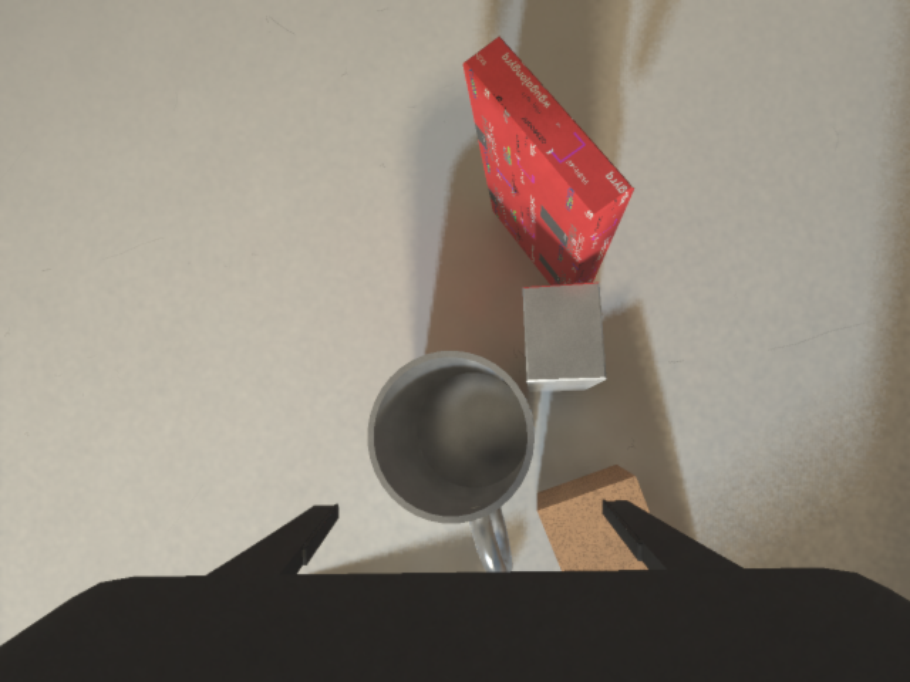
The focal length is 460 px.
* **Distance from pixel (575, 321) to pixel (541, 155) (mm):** 70
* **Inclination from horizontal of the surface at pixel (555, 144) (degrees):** 0
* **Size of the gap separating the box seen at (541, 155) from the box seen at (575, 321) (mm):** 11
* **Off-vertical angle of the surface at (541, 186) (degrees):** 0
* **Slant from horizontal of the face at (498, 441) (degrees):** 0
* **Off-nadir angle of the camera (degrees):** 13
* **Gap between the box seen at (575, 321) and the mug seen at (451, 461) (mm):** 4
